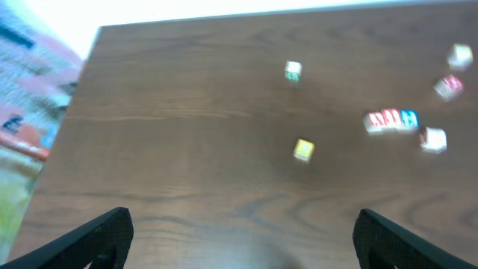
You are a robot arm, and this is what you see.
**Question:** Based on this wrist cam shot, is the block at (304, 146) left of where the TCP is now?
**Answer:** No.

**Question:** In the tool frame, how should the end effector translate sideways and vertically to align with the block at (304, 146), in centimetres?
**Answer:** Right 12.9 cm, then down 16.7 cm.

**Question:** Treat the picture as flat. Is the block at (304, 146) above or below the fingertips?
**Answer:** Above.

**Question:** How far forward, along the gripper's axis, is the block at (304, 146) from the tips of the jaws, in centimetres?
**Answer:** About 36.3 cm.

